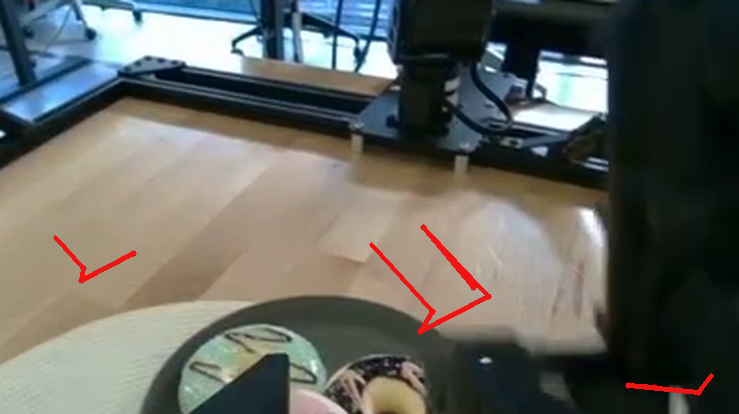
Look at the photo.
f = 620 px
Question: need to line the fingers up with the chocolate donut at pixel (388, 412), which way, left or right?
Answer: right

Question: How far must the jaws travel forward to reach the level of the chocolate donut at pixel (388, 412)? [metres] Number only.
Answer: 0.194

